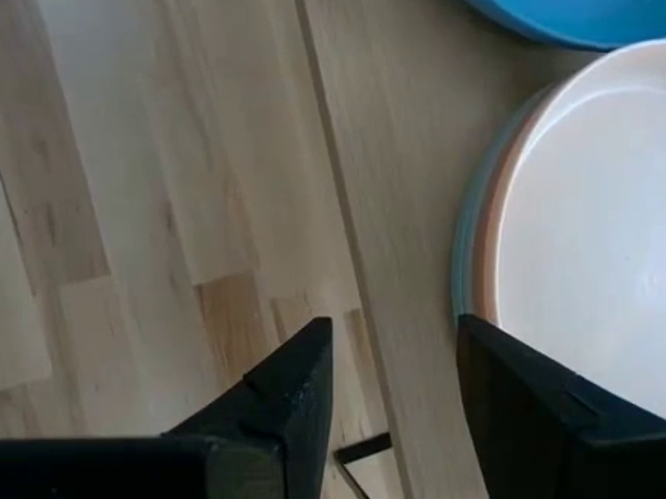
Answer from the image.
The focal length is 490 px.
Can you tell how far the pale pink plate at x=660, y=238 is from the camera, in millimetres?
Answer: around 207 mm
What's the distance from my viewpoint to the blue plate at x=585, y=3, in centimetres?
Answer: around 20.8 cm
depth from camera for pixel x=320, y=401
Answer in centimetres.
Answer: around 8.1 cm
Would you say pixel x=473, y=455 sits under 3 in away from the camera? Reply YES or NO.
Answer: NO
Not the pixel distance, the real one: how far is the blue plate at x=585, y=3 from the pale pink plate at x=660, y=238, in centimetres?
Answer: around 10.7 cm
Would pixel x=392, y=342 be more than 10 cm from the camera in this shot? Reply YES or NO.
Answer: YES
